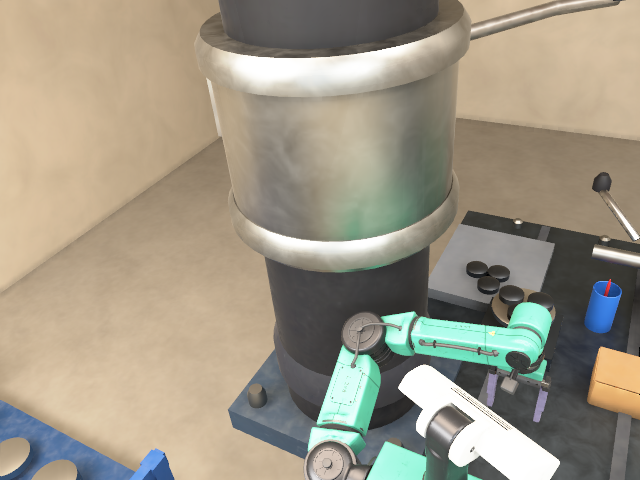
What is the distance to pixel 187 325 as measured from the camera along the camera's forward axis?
120.20 inches

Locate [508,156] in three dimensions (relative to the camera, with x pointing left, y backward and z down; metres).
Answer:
(-1.439, -4.267, -0.638)

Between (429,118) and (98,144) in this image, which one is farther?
(98,144)

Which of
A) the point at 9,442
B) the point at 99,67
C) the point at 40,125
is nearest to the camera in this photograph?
the point at 9,442

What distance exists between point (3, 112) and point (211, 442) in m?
2.23

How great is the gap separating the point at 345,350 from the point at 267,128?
0.44m

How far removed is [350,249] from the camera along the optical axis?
1.03 metres

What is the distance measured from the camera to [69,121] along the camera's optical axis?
3589mm

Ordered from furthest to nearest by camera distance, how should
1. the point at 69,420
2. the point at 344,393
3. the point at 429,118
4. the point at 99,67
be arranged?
the point at 99,67, the point at 69,420, the point at 344,393, the point at 429,118

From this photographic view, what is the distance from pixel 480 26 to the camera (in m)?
1.29

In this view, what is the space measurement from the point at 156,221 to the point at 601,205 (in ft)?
9.85

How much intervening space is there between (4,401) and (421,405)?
2.64m

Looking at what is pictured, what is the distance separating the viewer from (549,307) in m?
1.56

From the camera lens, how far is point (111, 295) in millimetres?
3317

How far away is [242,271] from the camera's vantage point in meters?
3.40

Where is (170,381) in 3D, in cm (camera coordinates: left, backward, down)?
(73.3, -274.1, 69.4)

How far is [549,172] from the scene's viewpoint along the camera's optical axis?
402.8 cm

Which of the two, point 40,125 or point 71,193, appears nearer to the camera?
point 40,125

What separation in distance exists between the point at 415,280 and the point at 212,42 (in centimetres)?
64.1

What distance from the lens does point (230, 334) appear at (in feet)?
9.74

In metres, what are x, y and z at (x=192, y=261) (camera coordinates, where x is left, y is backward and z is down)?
(0.804, -3.522, 0.135)

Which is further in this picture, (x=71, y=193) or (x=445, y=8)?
(x=71, y=193)

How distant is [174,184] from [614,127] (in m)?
3.44
